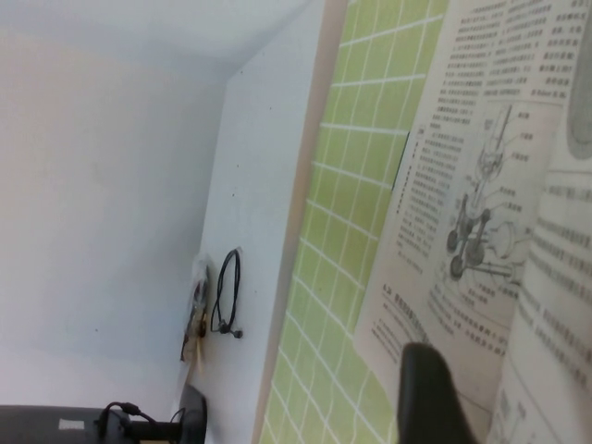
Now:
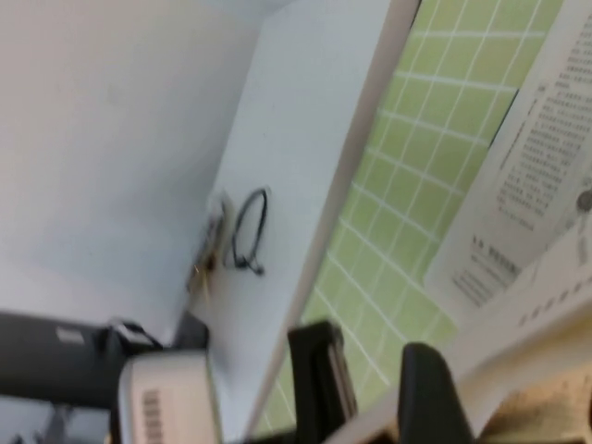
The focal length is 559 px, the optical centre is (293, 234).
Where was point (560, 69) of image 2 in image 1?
[433, 111]
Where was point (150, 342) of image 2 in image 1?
[147, 422]
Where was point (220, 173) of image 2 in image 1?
[204, 237]
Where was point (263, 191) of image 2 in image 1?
[236, 252]
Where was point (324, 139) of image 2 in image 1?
[277, 195]
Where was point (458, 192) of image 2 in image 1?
[375, 238]
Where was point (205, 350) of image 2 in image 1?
[205, 423]
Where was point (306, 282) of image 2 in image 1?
[275, 341]
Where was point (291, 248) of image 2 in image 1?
[260, 307]
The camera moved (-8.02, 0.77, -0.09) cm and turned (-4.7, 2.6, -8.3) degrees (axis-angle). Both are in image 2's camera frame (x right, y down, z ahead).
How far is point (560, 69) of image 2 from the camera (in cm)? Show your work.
Same point in image 1: (433, 111)
Lens distortion: small
Without the rotation = (433, 111) rotated by (4.7, -2.6, 8.3) degrees = (429, 84)
Disparity in x = 429 - 560 = -131 px
Pixels from centre = 429 - 293 = 136 px
Depth = (focal length × move right - pixels from centre × move ahead) / disparity = (559 × (-8.02) - 136 × (-0.09)) / (-131) = (-4483.18 - (-12.24)) / (-131) = -4470.94 / (-131) = 34.1 cm
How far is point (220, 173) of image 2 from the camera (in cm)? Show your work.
Same point in image 1: (204, 237)
Lens distortion: small
Without the rotation = (204, 237) rotated by (4.7, -2.6, 8.3) degrees = (181, 176)
Disparity in x = 181 - 220 = -39 px
Pixels from centre = 181 - 293 = -112 px
Depth = (focal length × move right - pixels from centre × move ahead) / disparity = (559 × (-8.02) - (-112) × (-0.09)) / (-39) = (-4483.18 - 10.08) / (-39) = -4493.26 / (-39) = 115.2 cm
